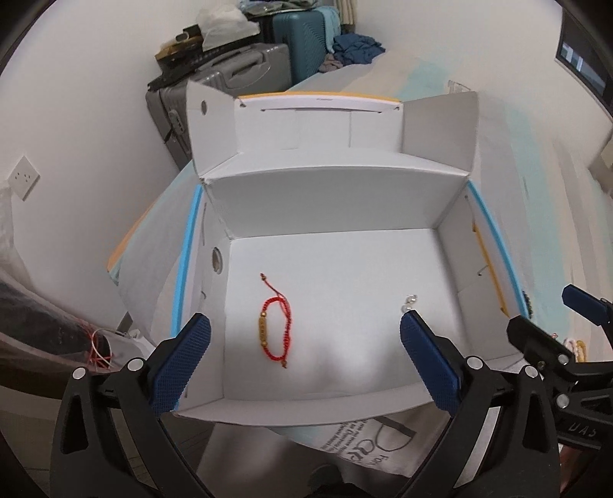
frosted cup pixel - No frosted cup in view
nearest to cam (the spot at pixel (367, 128)|the spot at pixel (239, 292)) - The spot at pixel (239, 292)
distance camera to the spot at pixel (321, 211) - 30.3 centimetres
white box pixel - (329, 213)
